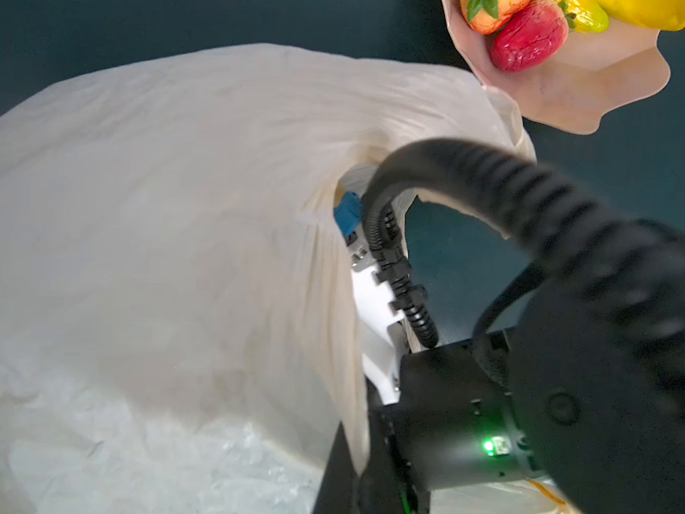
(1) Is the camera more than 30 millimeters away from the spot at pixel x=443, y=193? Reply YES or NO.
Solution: YES.
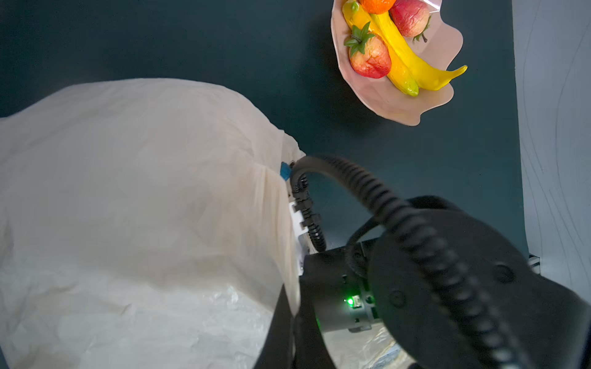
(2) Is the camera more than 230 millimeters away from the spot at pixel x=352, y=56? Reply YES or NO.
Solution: YES.
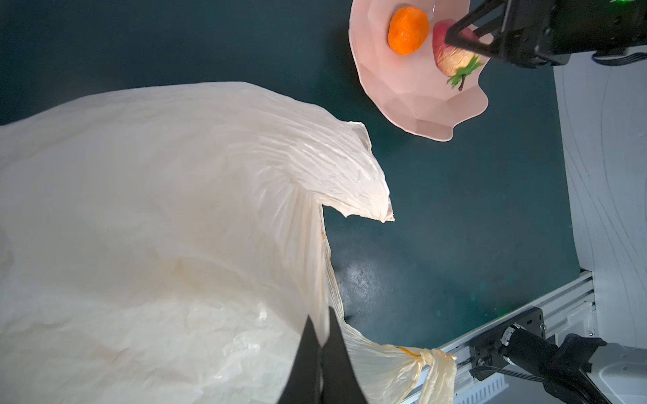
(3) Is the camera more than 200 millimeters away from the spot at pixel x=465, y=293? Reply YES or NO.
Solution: YES.
